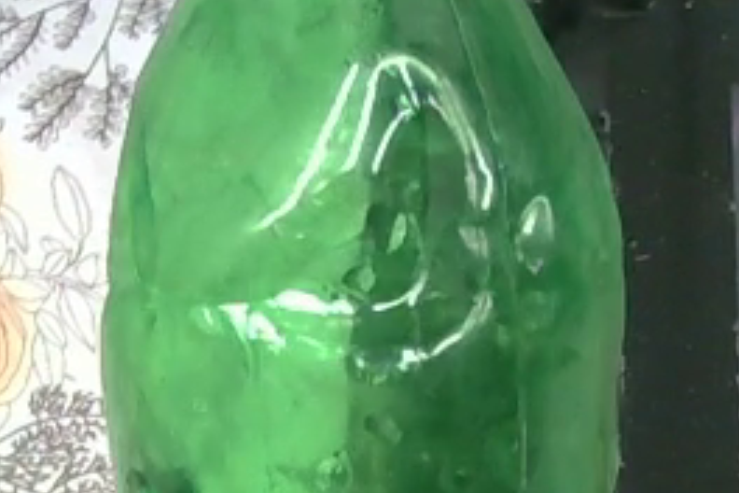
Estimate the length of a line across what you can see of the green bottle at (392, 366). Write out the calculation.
Real size ≈ 5.0 cm
Edge pixels: (104, 366), (617, 366)
Apparent size = 617 − 104 = 513 px
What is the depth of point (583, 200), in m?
0.104
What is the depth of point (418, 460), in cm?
9.8
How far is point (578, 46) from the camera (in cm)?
37.8
